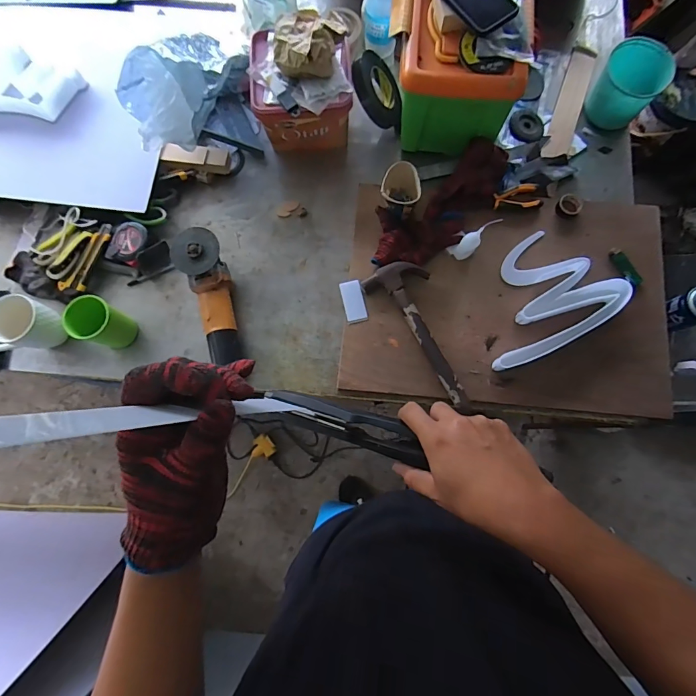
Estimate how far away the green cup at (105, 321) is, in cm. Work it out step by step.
Edges: (62, 313), (139, 332)
Real size parallel to the image plane: about 14.2 cm
Size in pixels = sqrt((139 - 62)^2 + (332 - 313)^2) = 79 px
Focal length: about 400 px
Depth = focal length * real size / size in pixels = 400 * 14.2 / 79 = 71.9 cm
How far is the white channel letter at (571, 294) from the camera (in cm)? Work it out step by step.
Edges: (503, 281), (631, 282)
Real size parallel to the image plane: about 23.3 cm
Size in pixels = sqrt((631 - 503)^2 + (282 - 281)^2) = 128 px
Depth = focal length * real size / size in pixels = 400 * 23.3 / 128 = 72.8 cm
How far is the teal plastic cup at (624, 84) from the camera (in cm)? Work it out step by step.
Edges: (662, 43), (592, 126)
Real size parallel to the image plane: about 21.7 cm
Size in pixels = sqrt((662 - 592)^2 + (126 - 43)^2) = 109 px
Depth = focal length * real size / size in pixels = 400 * 21.7 / 109 = 79.6 cm
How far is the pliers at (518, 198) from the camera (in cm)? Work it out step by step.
Edges: (493, 202), (543, 201)
Real size parallel to the image plane: about 9.6 cm
Size in pixels = sqrt((543 - 493)^2 + (202 - 201)^2) = 50 px
Depth = focal length * real size / size in pixels = 400 * 9.6 / 50 = 76.8 cm
